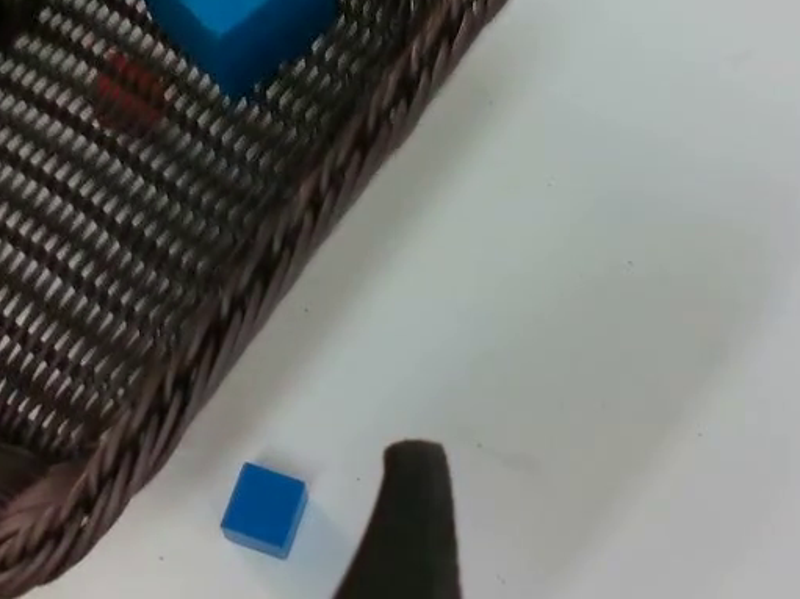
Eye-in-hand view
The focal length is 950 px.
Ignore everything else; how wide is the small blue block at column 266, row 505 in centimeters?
I'd estimate 3.0 cm.
